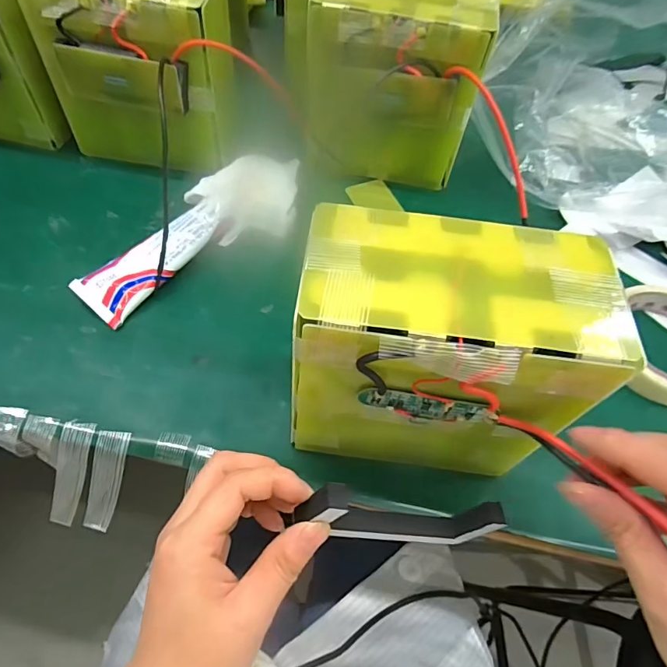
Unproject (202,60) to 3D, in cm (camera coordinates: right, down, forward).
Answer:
(-10.3, -21.4, 35.9)

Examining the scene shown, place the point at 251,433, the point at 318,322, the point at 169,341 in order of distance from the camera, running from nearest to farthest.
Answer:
the point at 318,322 < the point at 251,433 < the point at 169,341

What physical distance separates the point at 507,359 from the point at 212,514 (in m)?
0.14

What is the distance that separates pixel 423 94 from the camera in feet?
1.21

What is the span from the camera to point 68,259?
14.83 inches

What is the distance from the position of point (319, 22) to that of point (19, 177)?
30.4 cm

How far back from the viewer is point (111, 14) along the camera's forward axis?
13.06 inches

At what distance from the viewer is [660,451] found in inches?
7.01

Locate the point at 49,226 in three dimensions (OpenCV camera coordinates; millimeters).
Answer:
(-248, -94, 394)

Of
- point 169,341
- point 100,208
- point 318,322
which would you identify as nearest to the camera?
point 318,322

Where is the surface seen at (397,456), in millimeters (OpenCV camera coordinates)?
(40, 79, 298)

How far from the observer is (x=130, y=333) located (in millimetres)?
344

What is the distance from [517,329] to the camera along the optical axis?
0.623 ft

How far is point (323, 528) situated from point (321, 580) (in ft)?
1.04

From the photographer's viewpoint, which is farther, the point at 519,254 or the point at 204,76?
the point at 204,76

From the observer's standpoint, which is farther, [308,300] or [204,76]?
[204,76]

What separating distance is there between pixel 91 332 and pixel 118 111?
195 mm

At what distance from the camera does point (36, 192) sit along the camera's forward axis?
0.41m

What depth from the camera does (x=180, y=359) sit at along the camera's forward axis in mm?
336

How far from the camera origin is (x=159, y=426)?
0.30 metres

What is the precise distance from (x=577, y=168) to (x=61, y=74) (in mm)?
470

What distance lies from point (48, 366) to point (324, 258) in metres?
0.24

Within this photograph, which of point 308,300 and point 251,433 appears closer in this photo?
point 308,300
